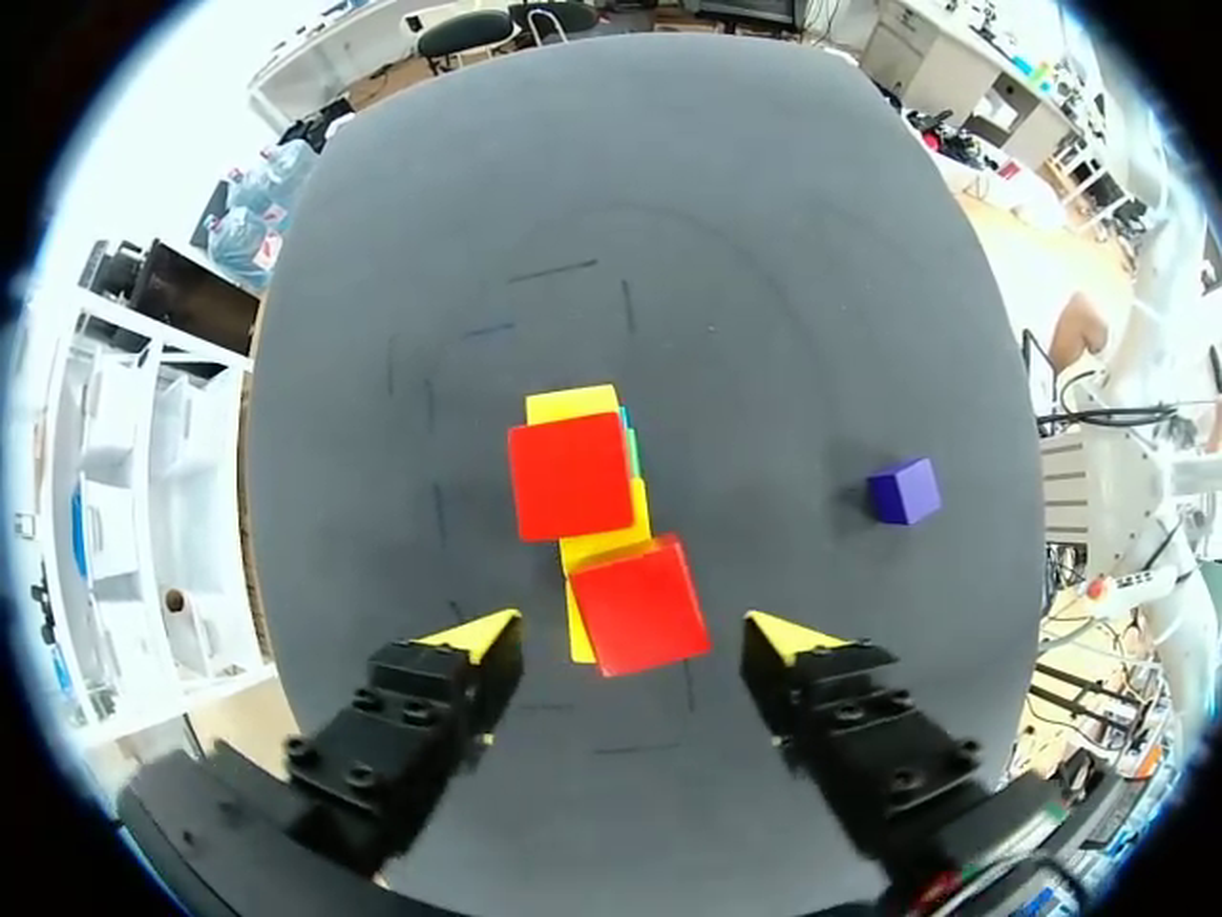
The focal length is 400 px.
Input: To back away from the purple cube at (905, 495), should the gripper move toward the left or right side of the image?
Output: left
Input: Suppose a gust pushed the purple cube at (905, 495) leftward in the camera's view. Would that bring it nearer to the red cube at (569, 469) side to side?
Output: yes
